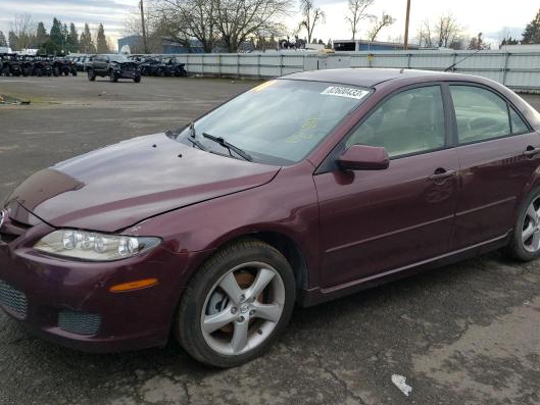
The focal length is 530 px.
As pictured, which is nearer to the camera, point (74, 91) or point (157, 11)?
point (74, 91)

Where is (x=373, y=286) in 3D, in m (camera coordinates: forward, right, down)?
(3.33, 0.66, 0.53)

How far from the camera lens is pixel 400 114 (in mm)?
3472

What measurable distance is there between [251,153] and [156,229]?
97cm

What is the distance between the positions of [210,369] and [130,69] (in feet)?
109

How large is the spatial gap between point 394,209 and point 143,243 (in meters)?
1.58

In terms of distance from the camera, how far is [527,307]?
357 centimetres

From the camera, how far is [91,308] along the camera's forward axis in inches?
95.1

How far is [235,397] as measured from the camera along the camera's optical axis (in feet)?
8.45

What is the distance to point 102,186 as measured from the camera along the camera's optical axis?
2.85 meters

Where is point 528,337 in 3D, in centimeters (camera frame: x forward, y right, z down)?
(318, 159, 83)

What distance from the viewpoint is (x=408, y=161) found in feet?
11.0

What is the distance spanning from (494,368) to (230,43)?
159 ft

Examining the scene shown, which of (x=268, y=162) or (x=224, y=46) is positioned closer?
(x=268, y=162)

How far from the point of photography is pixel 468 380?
2737mm

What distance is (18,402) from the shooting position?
2.49 metres

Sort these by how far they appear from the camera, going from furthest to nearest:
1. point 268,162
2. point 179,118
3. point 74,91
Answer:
point 74,91 → point 179,118 → point 268,162

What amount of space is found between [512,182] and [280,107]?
185cm

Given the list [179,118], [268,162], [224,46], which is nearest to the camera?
[268,162]

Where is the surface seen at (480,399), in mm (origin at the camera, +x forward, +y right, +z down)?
(2580, 1049, 983)

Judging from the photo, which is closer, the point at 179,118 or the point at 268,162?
the point at 268,162

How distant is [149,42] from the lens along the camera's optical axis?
200 ft

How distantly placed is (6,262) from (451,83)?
309 centimetres
